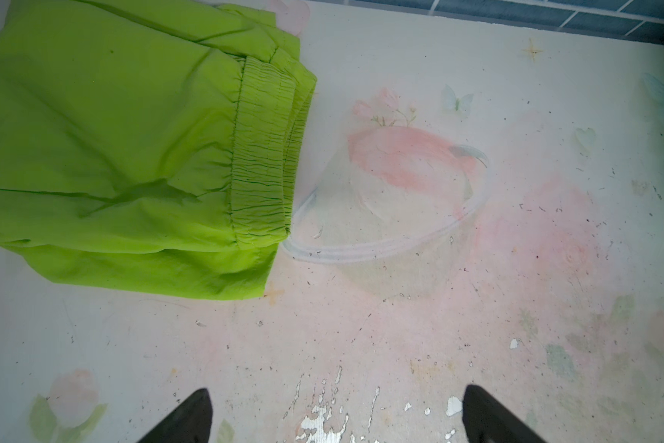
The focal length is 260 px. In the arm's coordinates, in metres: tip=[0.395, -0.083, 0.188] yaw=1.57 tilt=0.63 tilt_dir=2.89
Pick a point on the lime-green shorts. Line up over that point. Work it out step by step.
Lime-green shorts: at (118, 138)
Where the gripper would land: (303, 326)
Error right in the picture ≈ -0.172 m
Error up in the picture ≈ 0.165 m
Picture right, in the arm's axes = (cos(yaw), sin(yaw)) = (cos(1.57), sin(1.57)) = (0.001, 1.000)
Picture up, in the arm's axes = (-sin(yaw), cos(yaw)) = (-1.000, 0.001)
Move = error right × picture right + error up × picture up = -0.172 × (0.001, 1.000) + 0.165 × (-1.000, 0.001) = (-0.165, -0.172) m
Goal = tip + move = (0.395, -0.083) + (-0.165, -0.172) = (0.230, -0.255) m
Length of the move = √((-0.165)² + (-0.172)²) = 0.238 m
Lined up before the move (within 0.02 m)? 0.238 ≥ 0.02, so no
